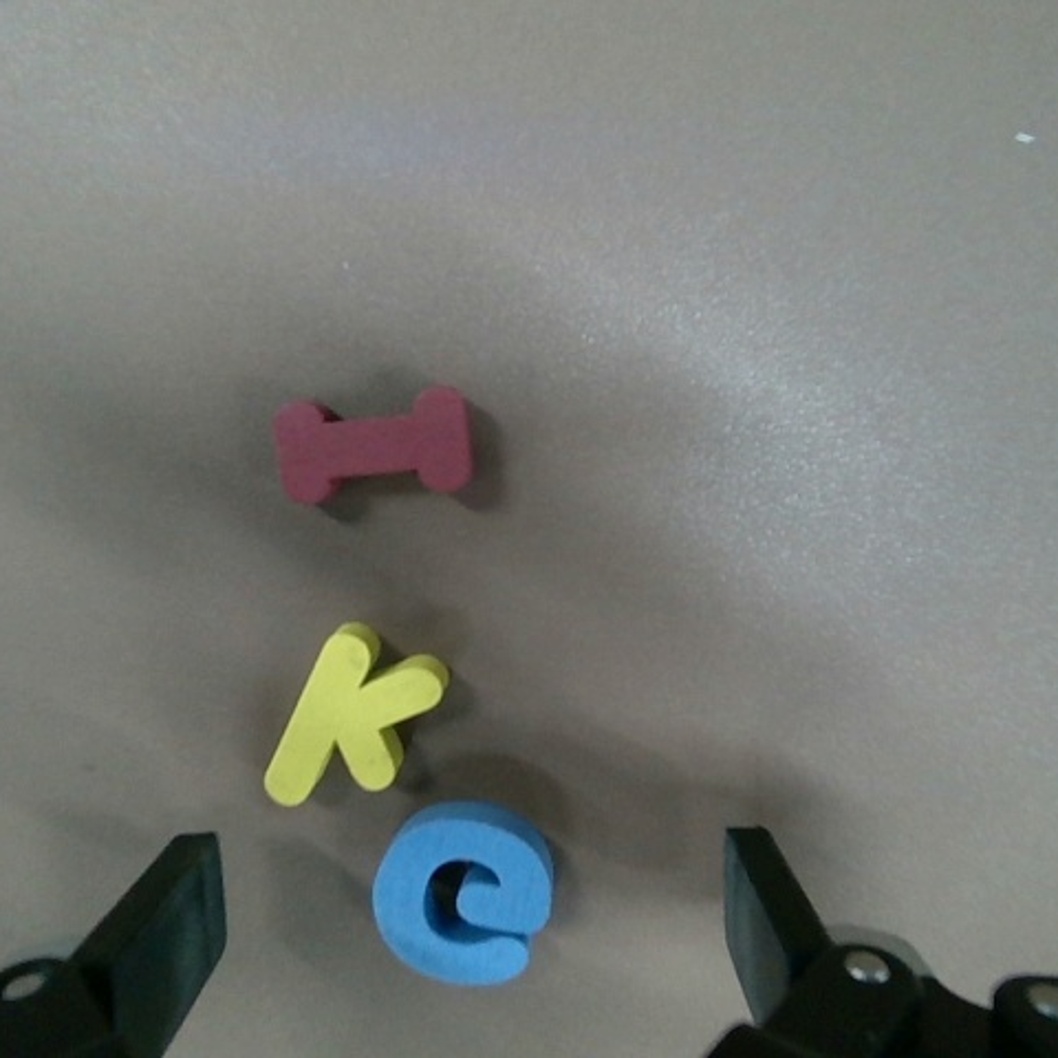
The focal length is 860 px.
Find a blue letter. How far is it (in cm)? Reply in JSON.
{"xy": [479, 946], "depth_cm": 14.4}
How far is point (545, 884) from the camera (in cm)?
14.2
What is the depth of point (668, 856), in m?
0.149
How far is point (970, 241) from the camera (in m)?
0.133
